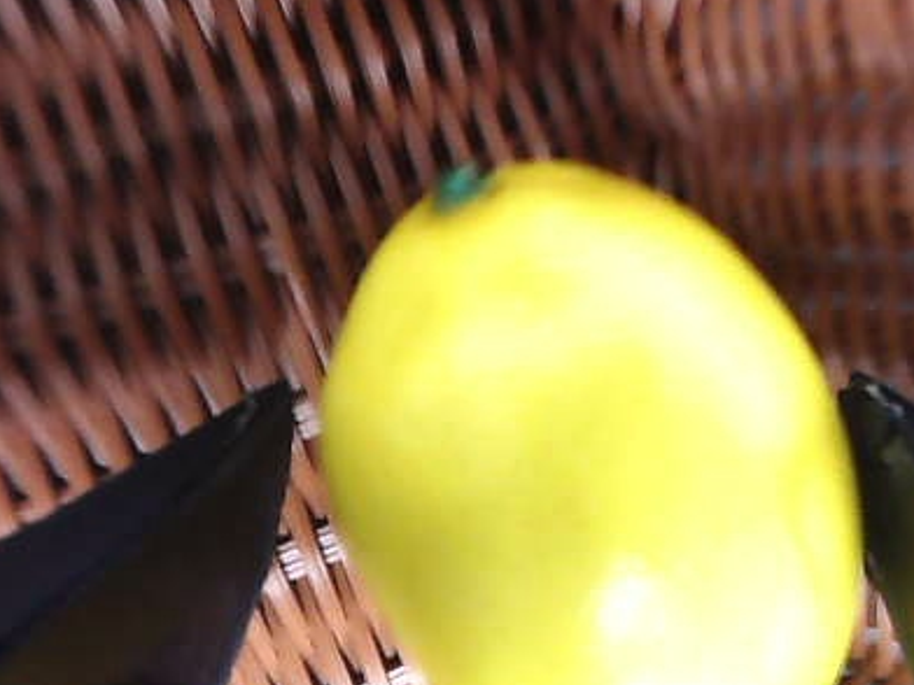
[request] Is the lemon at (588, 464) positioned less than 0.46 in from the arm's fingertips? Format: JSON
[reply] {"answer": false}
